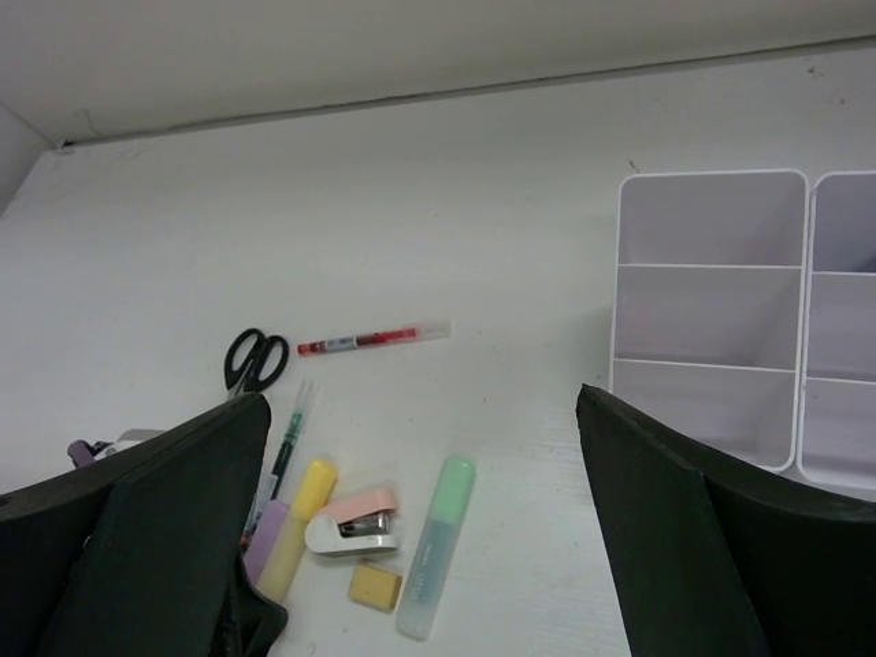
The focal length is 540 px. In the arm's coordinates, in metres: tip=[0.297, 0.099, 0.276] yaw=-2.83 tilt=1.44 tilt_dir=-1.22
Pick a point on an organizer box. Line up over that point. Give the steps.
Organizer box: pixel (705, 315)
Going straight down, the gripper lands at: (544, 556)
Error right in the image ≈ 0.122 m
Error up in the image ≈ 0.120 m
Image right, in the arm's axes = (cos(yaw), sin(yaw)) = (cos(-2.83), sin(-2.83)) = (-0.952, -0.307)
Image up, in the arm's axes = (-sin(yaw), cos(yaw)) = (0.307, -0.952)
Move = error right * image right + error up * image up = 0.122 * (-0.952, -0.307) + 0.120 * (0.307, -0.952) = (-0.079, -0.152) m
Goal = tip + move = (0.297, 0.099) + (-0.079, -0.152) = (0.218, -0.053) m
Distance to move = sqrt((-0.079)^2 + (-0.152)^2) = 0.171 m
Lined up already (within 0.02 m)? 0.171 >= 0.02, so no
